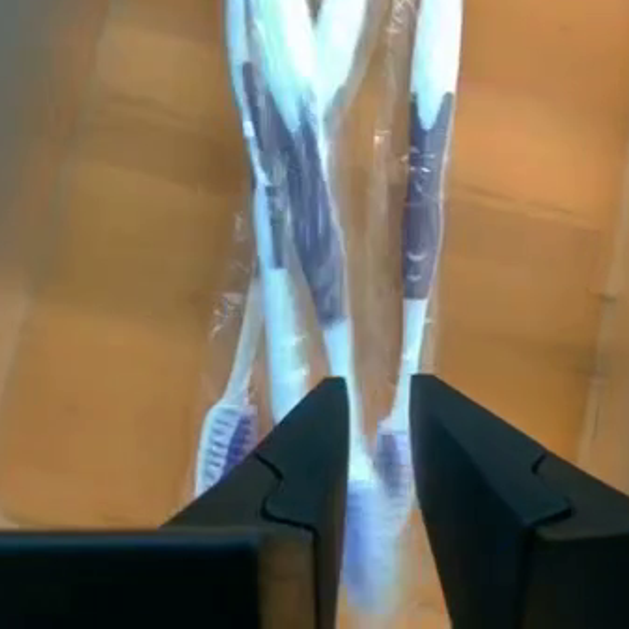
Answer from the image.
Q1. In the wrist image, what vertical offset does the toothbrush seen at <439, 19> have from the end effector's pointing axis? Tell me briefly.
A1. 6.9 centimeters up relative to the gripper axis.

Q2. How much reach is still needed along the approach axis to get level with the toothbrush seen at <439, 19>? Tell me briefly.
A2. Around 10.5 centimeters to go.

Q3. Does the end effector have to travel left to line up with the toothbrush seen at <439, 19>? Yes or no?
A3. No.

